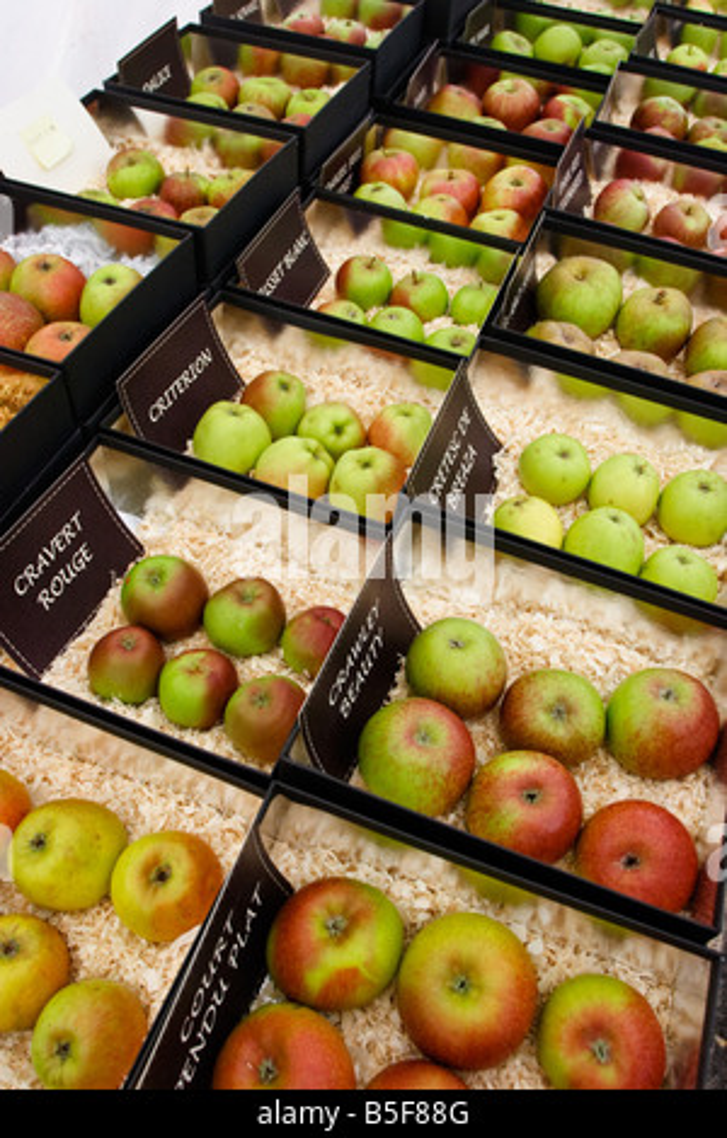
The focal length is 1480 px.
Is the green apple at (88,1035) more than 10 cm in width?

No.

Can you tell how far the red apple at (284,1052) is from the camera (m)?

0.737

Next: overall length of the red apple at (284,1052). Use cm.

6.4

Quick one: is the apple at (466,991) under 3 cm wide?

No.

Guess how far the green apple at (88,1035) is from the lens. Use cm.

74.8

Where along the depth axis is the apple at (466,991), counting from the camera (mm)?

755

